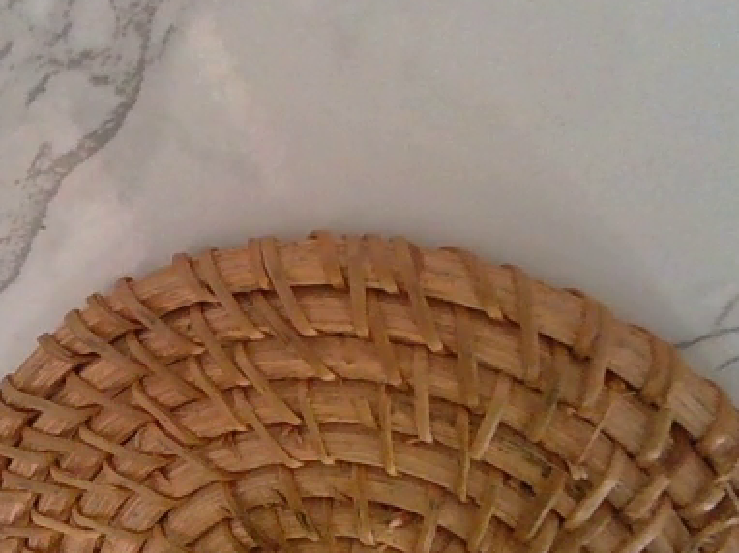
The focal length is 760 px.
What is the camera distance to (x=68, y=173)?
0.08 m

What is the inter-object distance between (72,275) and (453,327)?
1.72 inches

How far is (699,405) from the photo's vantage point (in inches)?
3.05

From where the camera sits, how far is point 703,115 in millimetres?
74

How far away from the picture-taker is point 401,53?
2.95 inches

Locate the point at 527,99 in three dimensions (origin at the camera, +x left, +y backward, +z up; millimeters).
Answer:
(-15, -75, 17)

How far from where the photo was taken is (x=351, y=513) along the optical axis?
0.283ft

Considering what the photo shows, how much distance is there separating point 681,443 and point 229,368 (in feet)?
0.15

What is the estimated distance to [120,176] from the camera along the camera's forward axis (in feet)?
0.27

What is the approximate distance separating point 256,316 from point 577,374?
0.03 metres

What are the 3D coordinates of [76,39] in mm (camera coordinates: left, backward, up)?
(31, -77, 25)

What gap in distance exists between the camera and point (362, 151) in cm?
7.8

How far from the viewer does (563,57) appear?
7.4 cm

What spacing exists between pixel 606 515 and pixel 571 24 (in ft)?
0.16

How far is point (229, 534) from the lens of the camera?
0.09 m

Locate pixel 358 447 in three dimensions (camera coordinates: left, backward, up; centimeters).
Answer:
(0.1, -8.3, -1.9)

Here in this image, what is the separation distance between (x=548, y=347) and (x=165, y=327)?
0.04 metres
